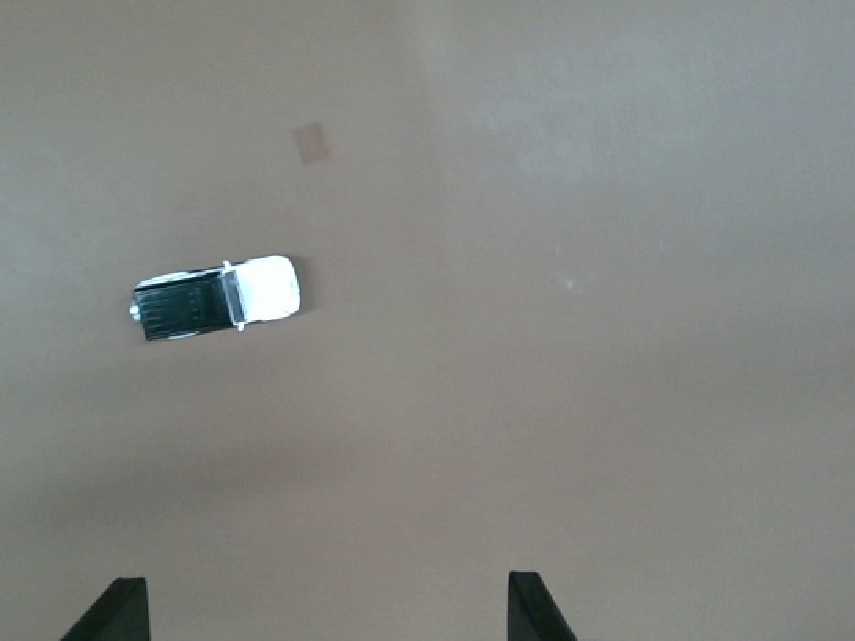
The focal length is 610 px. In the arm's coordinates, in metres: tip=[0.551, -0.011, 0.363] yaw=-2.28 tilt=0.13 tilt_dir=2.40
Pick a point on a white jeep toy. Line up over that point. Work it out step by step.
White jeep toy: at (216, 300)
Spot straight below the gripper: (359, 336)
Error right in the image ~ -0.111 m
Error up in the image ~ 0.039 m
Image right, in the arm's axes = (cos(yaw), sin(yaw)) = (cos(-2.28), sin(-2.28)) = (-0.651, -0.759)
Image up, in the arm's axes = (-sin(yaw), cos(yaw)) = (0.759, -0.651)
Move = error right * image right + error up * image up = -0.111 * (-0.651, -0.759) + 0.039 * (0.759, -0.651) = (0.102, 0.059) m
Target = tip + move = (0.551, -0.011) + (0.102, 0.059) = (0.653, 0.048) m
Length of the move = sqrt(0.102**2 + 0.059**2) = 0.118 m
Lined up before moving (within 0.02 m)? 0.118 >= 0.02, so no
